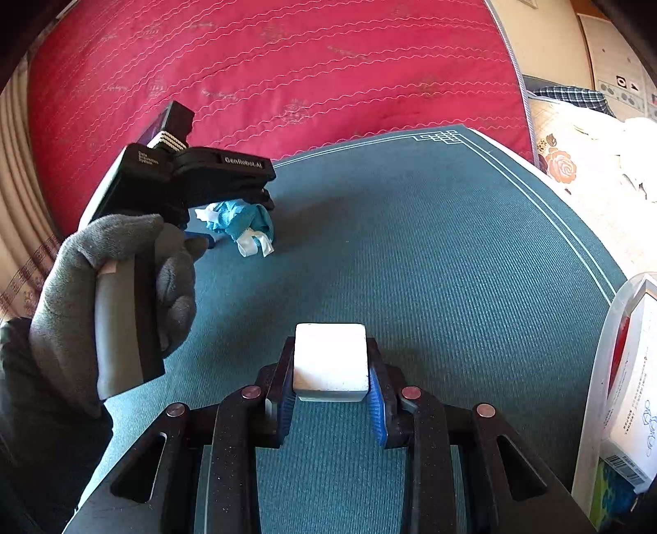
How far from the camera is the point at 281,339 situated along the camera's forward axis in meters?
0.16

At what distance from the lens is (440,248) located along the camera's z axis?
0.18 meters

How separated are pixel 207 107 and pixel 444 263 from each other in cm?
61.9

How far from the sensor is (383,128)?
0.49 meters

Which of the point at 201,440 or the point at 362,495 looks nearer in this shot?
the point at 201,440

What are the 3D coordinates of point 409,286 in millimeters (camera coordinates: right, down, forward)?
(54, 5, 164)

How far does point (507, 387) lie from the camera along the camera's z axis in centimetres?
9.8

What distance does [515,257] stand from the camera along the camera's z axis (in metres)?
0.15

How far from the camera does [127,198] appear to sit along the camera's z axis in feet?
0.32

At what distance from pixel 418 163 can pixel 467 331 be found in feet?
0.80

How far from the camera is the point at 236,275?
8.92 inches

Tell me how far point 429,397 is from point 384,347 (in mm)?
67

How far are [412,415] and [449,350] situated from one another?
6.9cm

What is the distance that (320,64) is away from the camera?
16.38 inches

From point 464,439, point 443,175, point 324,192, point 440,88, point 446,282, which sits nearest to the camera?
point 464,439

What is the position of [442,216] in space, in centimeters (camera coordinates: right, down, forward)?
(10.0, -5.5, 20.4)
